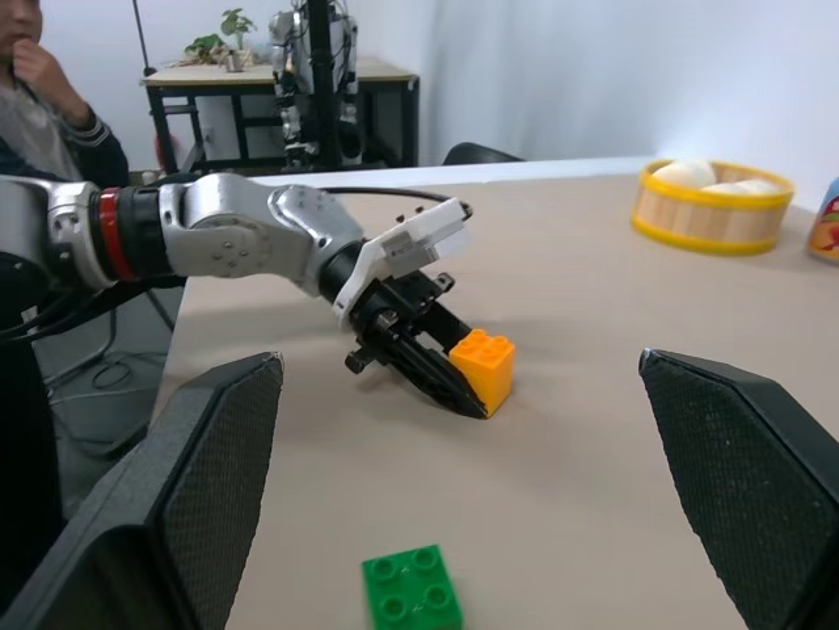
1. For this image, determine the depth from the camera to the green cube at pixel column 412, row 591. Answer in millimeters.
It's about 186 millimeters away.
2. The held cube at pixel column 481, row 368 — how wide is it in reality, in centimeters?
It measures about 3.5 centimeters.
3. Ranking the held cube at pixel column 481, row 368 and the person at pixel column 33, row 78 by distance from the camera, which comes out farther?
That would be the person.
